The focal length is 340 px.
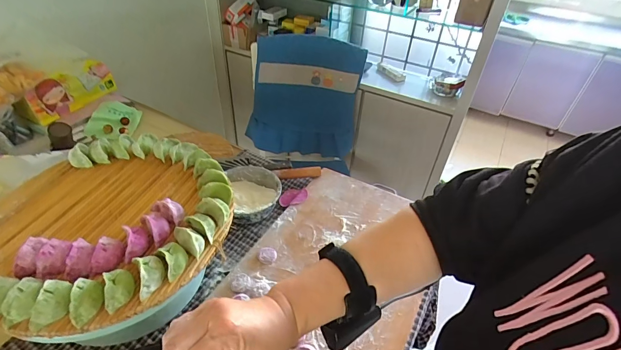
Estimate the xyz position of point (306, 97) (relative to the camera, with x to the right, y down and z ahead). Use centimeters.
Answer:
(-1.8, -30.3, 131.8)

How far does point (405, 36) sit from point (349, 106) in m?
0.33

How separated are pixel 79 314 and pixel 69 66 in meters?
0.90

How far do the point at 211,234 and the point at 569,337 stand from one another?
45.7cm

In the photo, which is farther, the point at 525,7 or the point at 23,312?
the point at 525,7

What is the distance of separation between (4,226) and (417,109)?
117.6 cm

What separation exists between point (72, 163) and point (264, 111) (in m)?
0.77

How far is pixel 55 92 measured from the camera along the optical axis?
3.243 ft

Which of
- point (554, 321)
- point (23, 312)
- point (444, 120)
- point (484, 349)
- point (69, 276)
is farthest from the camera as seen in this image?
point (444, 120)

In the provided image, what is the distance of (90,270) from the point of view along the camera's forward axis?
48.1cm

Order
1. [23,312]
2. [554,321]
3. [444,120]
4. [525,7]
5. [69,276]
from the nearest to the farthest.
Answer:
[554,321] → [23,312] → [69,276] → [444,120] → [525,7]

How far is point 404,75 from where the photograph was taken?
133.0 cm

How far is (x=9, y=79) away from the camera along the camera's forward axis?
0.85 meters

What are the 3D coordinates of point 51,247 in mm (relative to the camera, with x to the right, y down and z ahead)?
(-371, 104, 483)

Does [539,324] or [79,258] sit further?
[79,258]

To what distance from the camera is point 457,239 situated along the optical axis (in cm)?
34.1

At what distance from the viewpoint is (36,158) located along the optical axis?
0.80 meters

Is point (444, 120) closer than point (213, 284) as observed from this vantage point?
No

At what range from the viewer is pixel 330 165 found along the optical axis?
145.8 cm

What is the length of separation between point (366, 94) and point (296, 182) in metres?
0.59

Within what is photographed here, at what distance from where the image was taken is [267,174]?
0.85 m

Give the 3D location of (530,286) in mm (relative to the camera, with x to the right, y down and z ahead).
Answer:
(162, 82, 248)

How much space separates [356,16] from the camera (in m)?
1.27
